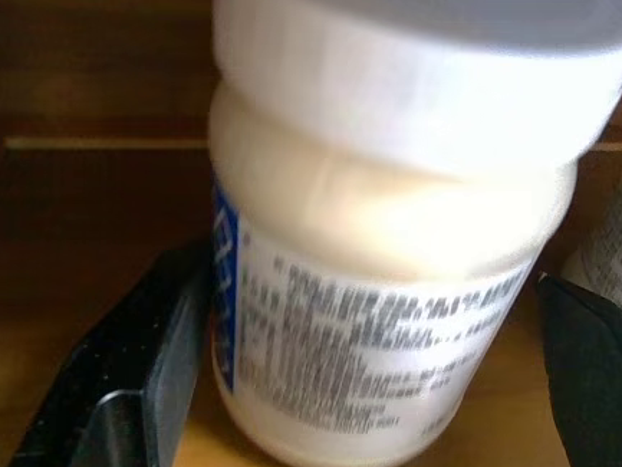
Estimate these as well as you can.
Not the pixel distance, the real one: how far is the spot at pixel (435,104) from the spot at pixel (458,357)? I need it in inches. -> 1.9 in
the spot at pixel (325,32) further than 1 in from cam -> yes
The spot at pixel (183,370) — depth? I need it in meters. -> 0.084 m
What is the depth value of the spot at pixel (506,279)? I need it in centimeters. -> 8.3 cm
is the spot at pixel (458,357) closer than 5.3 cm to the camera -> no
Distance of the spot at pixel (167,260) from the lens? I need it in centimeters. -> 9.2 cm
